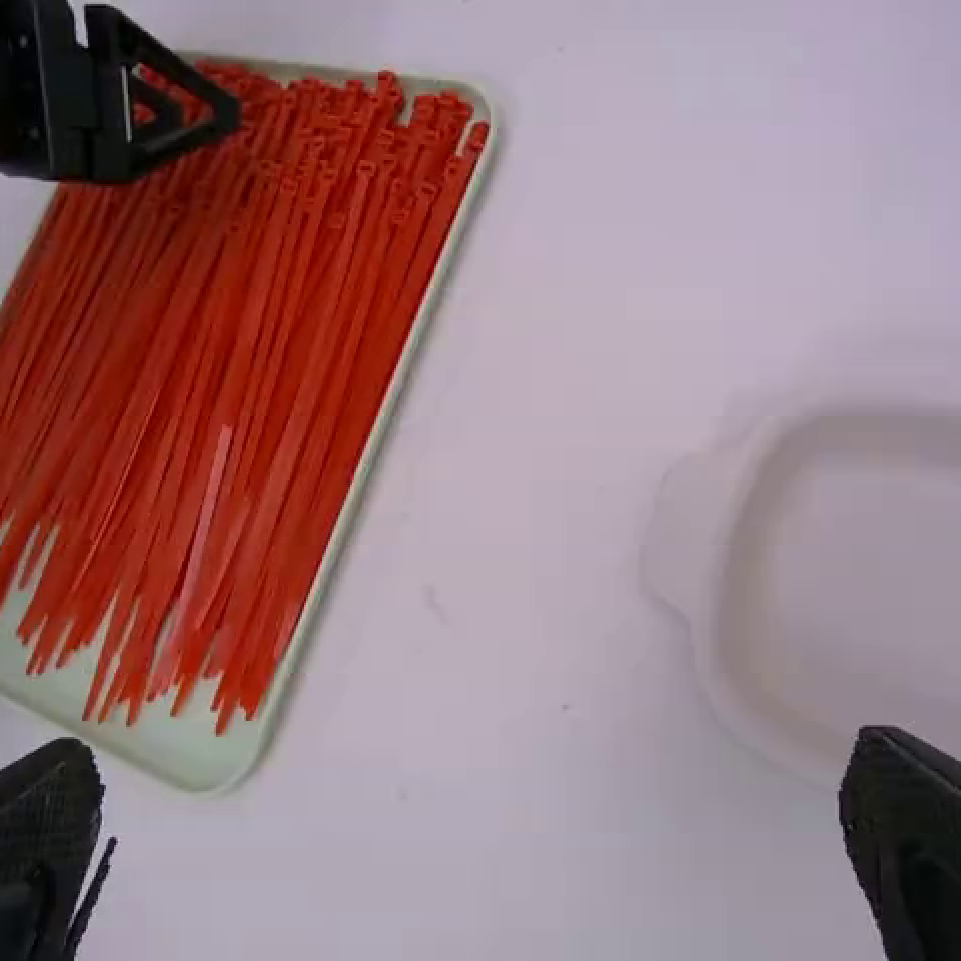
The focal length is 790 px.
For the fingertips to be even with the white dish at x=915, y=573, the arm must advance 7 in.
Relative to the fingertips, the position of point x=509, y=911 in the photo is lower.
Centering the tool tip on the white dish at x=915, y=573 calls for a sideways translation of 7 in to the right.
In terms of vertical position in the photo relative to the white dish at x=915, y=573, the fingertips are further down.
